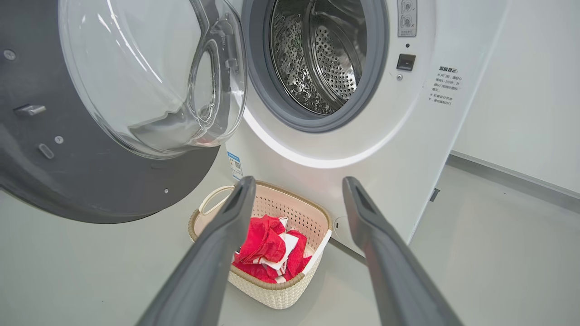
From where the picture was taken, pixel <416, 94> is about 305mm away.
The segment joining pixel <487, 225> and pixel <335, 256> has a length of 480mm.
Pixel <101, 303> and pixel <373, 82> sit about 689mm from each other.
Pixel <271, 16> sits 439mm from the camera.
